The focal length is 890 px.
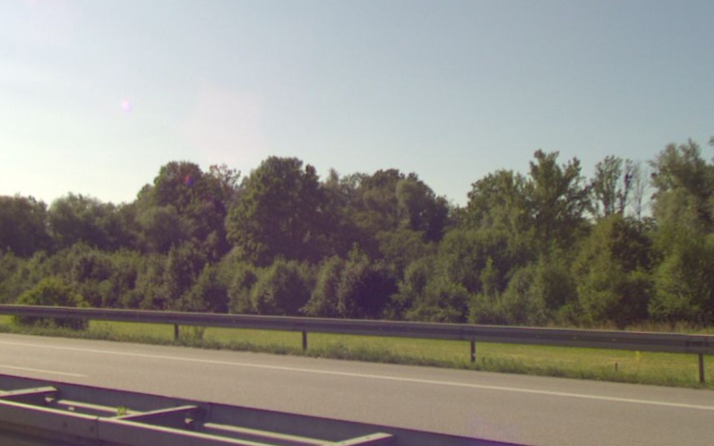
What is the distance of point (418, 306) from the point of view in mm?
53037

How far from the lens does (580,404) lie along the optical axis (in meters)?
11.4

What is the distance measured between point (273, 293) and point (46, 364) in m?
45.0

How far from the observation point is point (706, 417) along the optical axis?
33.7ft

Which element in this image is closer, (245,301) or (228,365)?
(228,365)

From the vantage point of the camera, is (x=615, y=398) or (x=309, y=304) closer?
(x=615, y=398)

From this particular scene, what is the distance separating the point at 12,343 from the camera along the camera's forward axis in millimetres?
20439

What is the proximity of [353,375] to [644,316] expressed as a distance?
33085mm

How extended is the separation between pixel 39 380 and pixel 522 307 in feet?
125

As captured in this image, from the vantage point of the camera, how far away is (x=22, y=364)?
14918 millimetres

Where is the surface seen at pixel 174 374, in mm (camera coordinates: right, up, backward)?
(-2915, -2357, -13959)

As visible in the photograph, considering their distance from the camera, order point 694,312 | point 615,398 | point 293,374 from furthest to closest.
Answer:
point 694,312
point 293,374
point 615,398

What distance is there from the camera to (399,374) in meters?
15.1

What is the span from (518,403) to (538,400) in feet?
1.42

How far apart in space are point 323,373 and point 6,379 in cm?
525

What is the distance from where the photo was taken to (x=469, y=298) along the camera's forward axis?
5276cm

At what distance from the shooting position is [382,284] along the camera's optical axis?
5581cm

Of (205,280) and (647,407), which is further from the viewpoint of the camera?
(205,280)

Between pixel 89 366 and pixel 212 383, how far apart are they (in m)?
3.37

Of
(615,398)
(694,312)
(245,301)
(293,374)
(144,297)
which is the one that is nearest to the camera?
(615,398)

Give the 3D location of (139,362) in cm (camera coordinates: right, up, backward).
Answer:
(-402, -250, -1605)

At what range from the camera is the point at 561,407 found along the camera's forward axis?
1094 cm

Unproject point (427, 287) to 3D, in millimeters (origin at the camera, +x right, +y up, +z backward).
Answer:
(4158, -3874, -55376)
